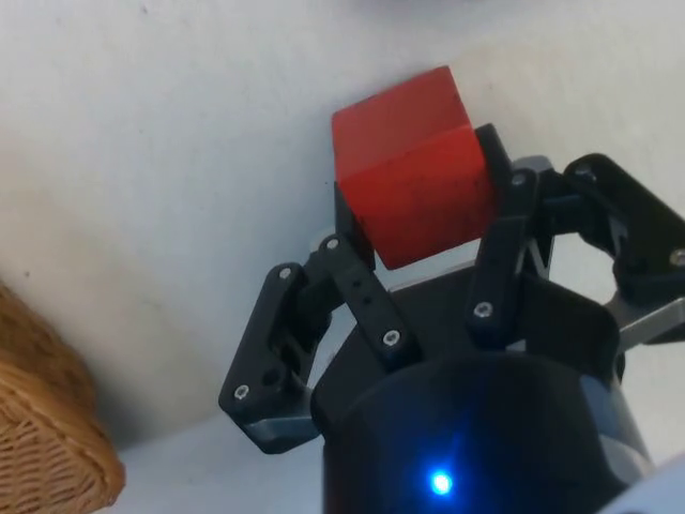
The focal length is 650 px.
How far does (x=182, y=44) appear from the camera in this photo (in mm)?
263

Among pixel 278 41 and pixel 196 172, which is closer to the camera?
pixel 278 41

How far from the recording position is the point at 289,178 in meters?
0.305

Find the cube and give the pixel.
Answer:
[412,163]

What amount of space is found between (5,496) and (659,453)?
427 mm

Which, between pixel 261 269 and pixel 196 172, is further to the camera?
pixel 261 269

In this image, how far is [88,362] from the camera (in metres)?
0.378

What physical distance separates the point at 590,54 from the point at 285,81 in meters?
0.128

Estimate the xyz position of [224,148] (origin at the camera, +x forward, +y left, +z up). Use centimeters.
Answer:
(29.4, 5.4, 5.4)

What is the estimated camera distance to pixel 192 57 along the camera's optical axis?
0.874 feet

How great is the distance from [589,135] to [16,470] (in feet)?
1.193

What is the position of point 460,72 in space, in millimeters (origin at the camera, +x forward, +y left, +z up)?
(277, -49, 83)

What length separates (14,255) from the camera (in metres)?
0.327

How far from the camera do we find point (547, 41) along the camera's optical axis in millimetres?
270

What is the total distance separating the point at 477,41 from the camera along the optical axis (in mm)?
269

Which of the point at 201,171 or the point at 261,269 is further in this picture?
the point at 261,269

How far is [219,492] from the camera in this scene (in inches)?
18.48

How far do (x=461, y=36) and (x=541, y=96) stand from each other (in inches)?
1.84
